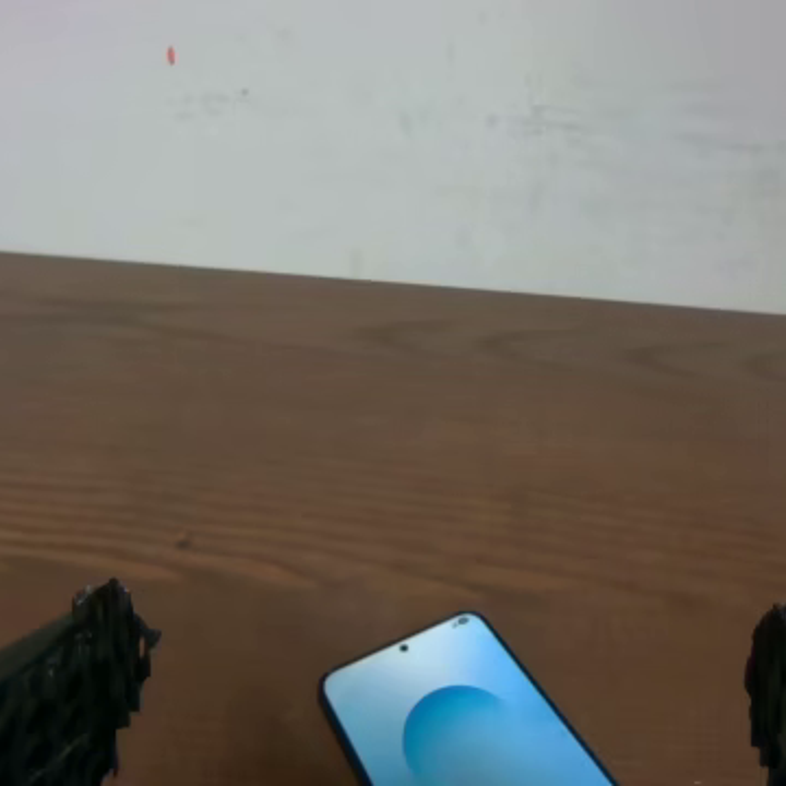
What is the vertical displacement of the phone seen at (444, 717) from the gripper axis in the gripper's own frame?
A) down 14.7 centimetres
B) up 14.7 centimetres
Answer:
A
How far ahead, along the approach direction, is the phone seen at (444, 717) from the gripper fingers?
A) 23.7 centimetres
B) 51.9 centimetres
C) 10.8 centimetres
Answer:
C
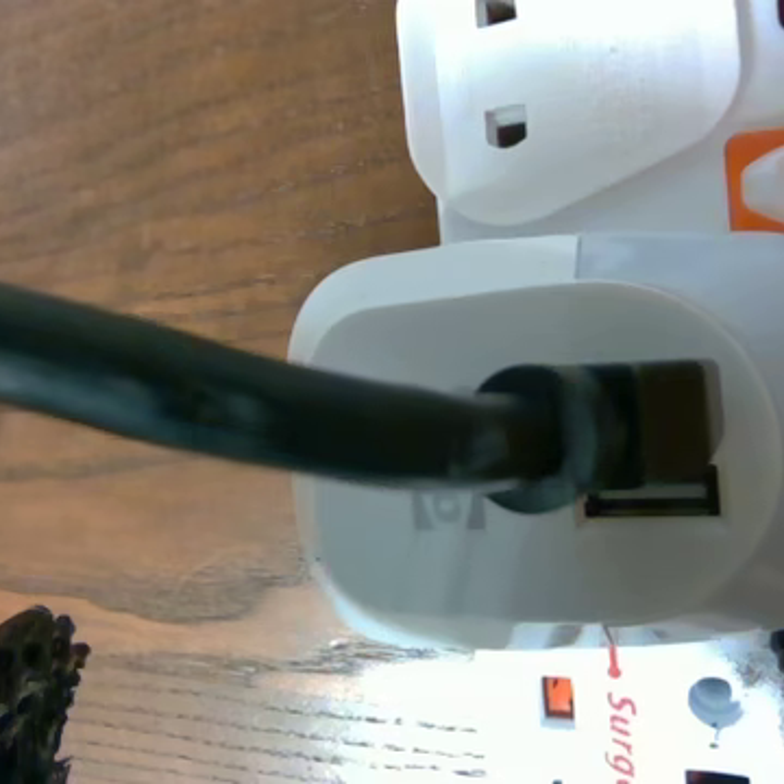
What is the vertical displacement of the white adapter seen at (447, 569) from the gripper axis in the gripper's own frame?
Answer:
up 1.9 centimetres
